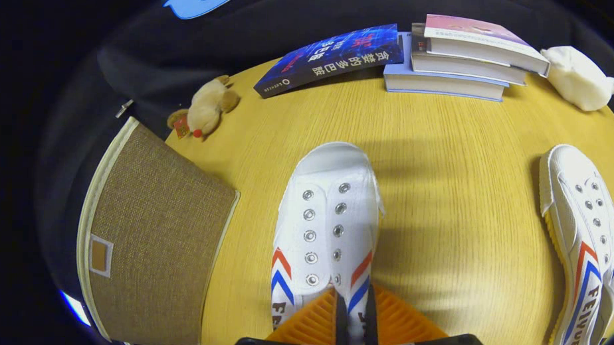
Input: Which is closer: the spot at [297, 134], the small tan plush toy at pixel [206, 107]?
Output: the spot at [297, 134]
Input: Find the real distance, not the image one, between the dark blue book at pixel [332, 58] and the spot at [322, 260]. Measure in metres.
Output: approximately 0.316 m
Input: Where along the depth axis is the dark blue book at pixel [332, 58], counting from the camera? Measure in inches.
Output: approximately 11.6 in
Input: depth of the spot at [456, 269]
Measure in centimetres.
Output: approximately 12.0 cm
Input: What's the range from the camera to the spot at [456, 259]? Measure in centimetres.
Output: approximately 12.6 cm
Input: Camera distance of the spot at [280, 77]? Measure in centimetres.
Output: approximately 36.0 cm
